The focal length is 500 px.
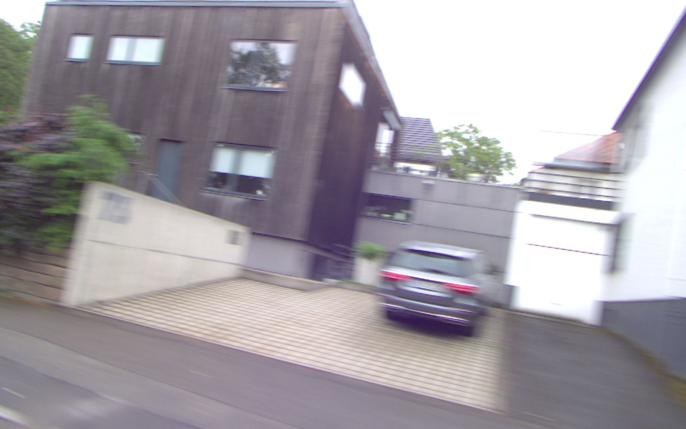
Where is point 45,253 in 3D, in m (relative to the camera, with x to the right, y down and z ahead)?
(-4.56, 0.58, 7.64)

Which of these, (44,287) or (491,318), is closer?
(44,287)

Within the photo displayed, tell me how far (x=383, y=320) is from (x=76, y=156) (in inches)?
222

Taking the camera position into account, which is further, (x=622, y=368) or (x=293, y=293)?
(x=293, y=293)

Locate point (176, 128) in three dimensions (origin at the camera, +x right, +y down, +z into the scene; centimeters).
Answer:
(-472, -232, 1440)

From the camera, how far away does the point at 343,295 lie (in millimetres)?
11224

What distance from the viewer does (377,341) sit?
7.70 metres

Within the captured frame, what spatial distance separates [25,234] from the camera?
7.55m

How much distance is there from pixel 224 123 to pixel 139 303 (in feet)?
22.7

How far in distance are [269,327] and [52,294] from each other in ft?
10.7

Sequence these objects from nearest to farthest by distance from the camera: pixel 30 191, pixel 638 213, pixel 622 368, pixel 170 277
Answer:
pixel 30 191 < pixel 622 368 < pixel 170 277 < pixel 638 213

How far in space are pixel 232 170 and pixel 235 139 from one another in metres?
0.82

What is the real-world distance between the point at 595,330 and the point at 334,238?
7.32 meters

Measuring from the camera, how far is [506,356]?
313 inches

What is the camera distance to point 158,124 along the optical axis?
14.6 metres

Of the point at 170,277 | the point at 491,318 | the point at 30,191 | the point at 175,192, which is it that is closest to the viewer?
the point at 30,191

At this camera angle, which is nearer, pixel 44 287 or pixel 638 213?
pixel 44 287

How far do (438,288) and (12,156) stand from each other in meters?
6.89

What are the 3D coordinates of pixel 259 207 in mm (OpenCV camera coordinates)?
(-2181, -165, 13205)

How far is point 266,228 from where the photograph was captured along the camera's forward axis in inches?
514

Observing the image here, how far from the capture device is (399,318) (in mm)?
9564

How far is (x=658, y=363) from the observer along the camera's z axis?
8.60 meters

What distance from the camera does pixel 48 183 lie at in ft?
24.1
